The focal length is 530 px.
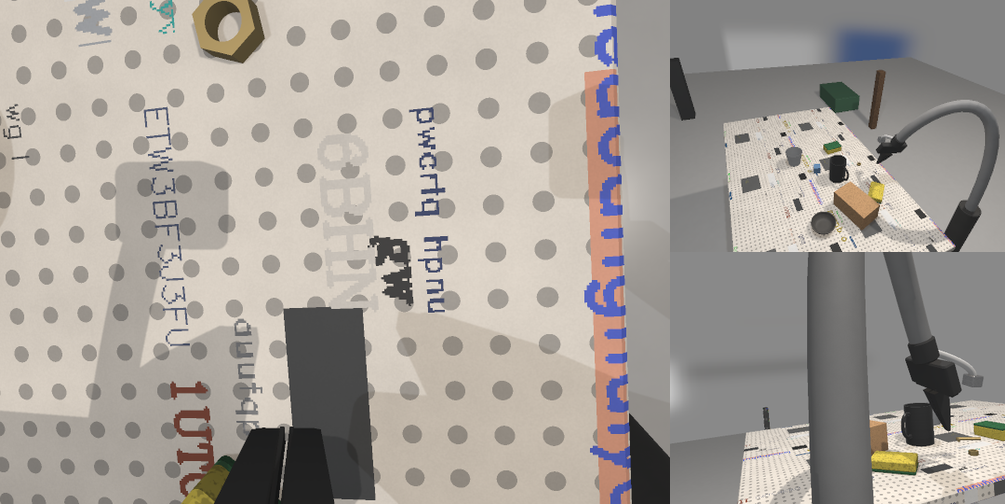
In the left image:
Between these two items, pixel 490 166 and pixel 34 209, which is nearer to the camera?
pixel 490 166

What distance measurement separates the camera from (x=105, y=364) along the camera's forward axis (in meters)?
0.200

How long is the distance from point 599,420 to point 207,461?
13.6 centimetres

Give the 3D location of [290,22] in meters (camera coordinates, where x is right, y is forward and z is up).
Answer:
(-0.015, 0.175, 0.076)

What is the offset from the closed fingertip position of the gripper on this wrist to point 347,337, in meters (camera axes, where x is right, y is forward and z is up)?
(0.013, 0.082, 0.005)

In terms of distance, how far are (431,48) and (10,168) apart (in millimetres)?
161

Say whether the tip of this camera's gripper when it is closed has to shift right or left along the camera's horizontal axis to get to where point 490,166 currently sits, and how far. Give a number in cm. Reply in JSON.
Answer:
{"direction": "right", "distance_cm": 5.8}

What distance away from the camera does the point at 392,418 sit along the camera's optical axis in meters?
0.179

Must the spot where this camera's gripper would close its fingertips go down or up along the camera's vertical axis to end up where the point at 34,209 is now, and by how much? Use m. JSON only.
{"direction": "up", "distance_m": 0.050}

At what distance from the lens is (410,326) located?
0.576 ft

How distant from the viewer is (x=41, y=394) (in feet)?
0.677

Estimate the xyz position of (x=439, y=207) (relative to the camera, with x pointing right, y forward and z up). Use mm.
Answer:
(34, 170, 14)

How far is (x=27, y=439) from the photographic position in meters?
0.210

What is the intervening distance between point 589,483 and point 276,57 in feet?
0.565

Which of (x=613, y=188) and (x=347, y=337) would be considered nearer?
(x=613, y=188)

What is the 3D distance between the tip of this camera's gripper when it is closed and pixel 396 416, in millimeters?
89

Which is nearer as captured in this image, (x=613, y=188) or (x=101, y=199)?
(x=613, y=188)

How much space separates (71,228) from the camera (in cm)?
19.7

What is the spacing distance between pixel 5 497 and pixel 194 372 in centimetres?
10.1

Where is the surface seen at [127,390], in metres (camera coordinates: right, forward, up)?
(-0.078, 0.199, -0.052)

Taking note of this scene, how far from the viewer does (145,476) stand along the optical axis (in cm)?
20.0

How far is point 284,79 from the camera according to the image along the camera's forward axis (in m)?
0.177

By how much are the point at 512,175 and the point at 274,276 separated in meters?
0.085

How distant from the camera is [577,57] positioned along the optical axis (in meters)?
0.159

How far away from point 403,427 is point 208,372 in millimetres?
72
